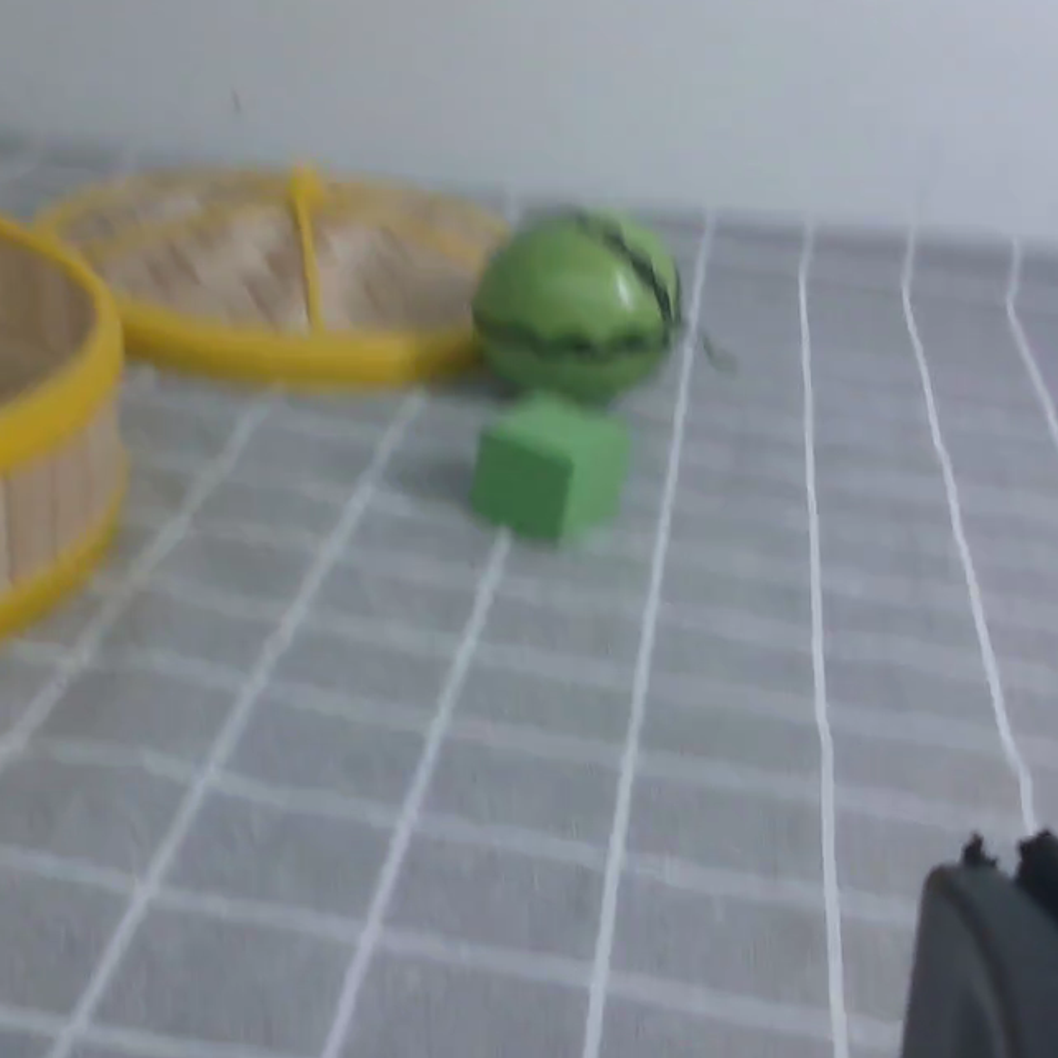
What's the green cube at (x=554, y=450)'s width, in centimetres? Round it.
Roughly 5 cm.
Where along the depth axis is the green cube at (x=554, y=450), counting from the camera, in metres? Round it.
Roughly 0.46 m.
